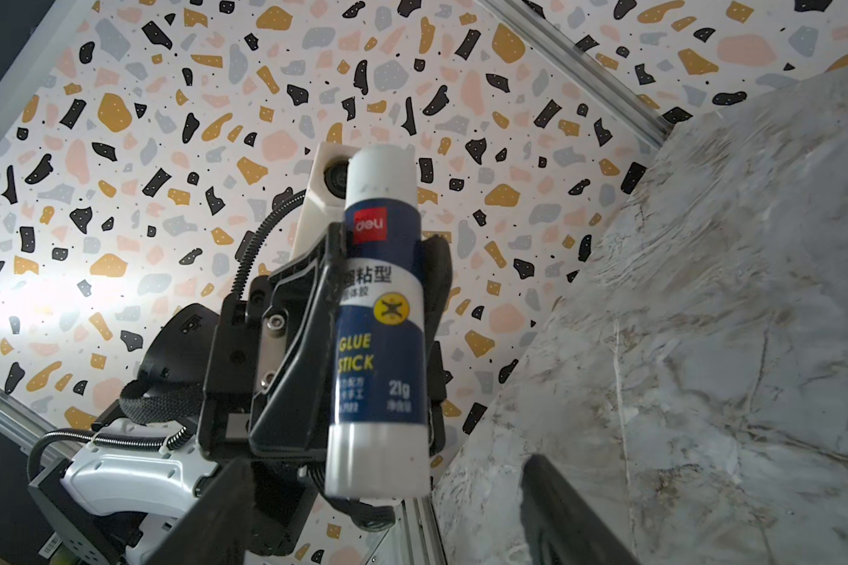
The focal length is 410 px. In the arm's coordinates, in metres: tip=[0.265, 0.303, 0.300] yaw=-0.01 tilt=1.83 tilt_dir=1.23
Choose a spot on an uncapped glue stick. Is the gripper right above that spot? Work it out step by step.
Uncapped glue stick: at (382, 312)
Where the gripper would land: (382, 477)
Gap right in the image: about 0.026 m
Gap up in the image: about 0.012 m
Image right, in the arm's axes = (cos(yaw), sin(yaw)) = (cos(-0.01), sin(-0.01)) = (1.000, -0.010)
Image up, in the arm's axes = (-sin(yaw), cos(yaw)) = (0.010, 1.000)
Move = gap right * image right + gap up * image up = 0.026 * (1.000, -0.010) + 0.012 * (0.010, 1.000) = (0.026, 0.012) m
New position = tip + move = (0.265, 0.303) + (0.026, 0.012) = (0.291, 0.315) m
Distance to move = sqrt(0.026^2 + 0.012^2) = 0.029 m
Lined up (within 0.02 m)? 0.029 >= 0.02, so no
